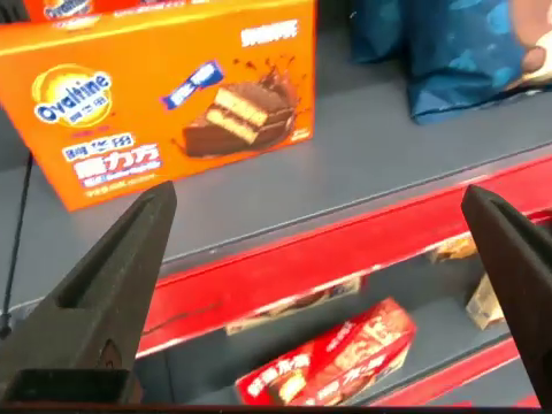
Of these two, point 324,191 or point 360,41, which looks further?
point 360,41

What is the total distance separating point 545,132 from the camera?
278 mm

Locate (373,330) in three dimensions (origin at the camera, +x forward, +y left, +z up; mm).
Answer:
(496, -129, -164)

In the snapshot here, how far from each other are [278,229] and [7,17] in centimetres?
35.1

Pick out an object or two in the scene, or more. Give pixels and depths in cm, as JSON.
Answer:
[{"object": "orange cake box", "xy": [159, 93], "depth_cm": 22.3}, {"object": "grey shelf", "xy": [366, 161], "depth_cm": 26.8}]

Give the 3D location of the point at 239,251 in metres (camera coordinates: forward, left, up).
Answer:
(0.222, 0.021, -0.026)

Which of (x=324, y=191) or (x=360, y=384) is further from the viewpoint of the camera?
(x=360, y=384)

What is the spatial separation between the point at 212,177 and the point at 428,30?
209 mm

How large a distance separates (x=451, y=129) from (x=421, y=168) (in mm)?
59

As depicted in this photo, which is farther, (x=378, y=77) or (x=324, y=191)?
(x=378, y=77)

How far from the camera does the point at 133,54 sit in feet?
0.672

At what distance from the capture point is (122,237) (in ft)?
0.315

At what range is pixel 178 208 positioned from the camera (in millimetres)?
245

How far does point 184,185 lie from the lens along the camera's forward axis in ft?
0.857

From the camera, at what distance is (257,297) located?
23.0cm

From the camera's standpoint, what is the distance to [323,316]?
0.636m

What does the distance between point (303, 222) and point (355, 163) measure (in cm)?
6.9

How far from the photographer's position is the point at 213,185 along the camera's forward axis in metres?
0.259
